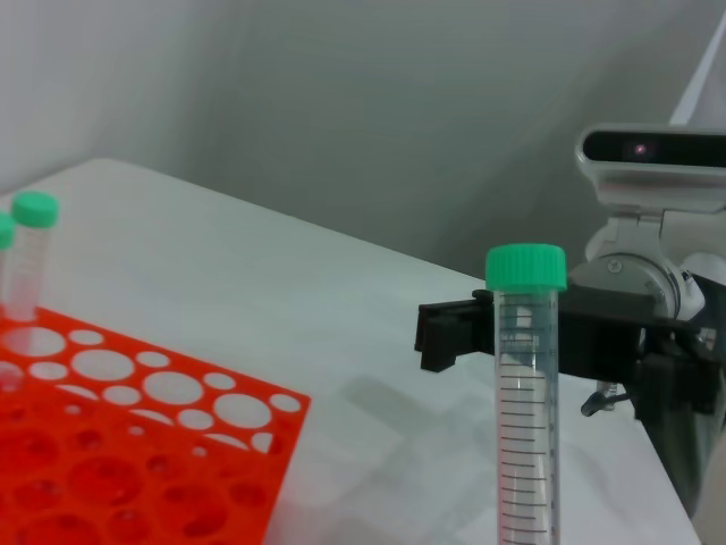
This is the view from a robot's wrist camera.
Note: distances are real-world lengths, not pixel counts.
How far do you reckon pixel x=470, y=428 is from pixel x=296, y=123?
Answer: 588 mm.
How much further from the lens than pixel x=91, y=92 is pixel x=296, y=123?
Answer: 281 mm.
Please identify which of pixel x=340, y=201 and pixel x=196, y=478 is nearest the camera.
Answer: Pixel x=196, y=478.
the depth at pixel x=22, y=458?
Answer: 291 mm.
